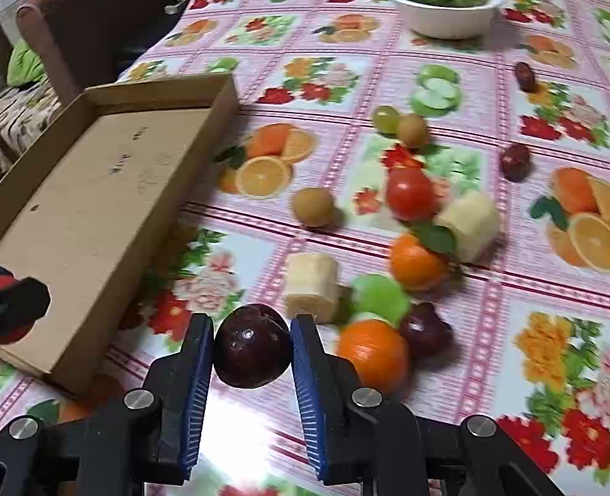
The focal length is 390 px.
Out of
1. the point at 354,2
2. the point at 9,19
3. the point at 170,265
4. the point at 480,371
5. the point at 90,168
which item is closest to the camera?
the point at 480,371

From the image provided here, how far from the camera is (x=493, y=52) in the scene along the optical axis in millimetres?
341

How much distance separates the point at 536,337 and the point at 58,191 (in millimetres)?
401

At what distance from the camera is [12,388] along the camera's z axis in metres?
0.195

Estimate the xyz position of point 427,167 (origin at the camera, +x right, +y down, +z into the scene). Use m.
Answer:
(0.089, -0.056, 0.264)

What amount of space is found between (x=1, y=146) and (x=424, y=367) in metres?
2.037

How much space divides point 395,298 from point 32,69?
8.578 ft

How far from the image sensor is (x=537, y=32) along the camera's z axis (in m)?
0.360

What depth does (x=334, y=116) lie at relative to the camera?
319 millimetres

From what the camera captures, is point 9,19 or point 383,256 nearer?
point 383,256

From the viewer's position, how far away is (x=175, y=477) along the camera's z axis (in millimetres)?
64

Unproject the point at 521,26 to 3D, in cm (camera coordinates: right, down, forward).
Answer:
(28.3, -26.6, 37.2)

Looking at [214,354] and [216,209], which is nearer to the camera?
[214,354]

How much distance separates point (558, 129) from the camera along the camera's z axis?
26.3 centimetres

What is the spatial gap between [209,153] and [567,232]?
276mm

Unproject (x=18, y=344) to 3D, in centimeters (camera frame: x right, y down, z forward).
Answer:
(-20.2, 7.4, 21.6)

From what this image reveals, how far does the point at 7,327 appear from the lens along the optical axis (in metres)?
0.118

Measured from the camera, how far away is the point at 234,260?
0.796 ft

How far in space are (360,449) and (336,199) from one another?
0.203 metres

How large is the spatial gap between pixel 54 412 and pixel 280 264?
171mm

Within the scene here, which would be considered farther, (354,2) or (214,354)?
(354,2)

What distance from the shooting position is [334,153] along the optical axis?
29.0 centimetres

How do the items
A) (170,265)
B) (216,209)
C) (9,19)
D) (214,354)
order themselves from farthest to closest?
(9,19) → (216,209) → (170,265) → (214,354)
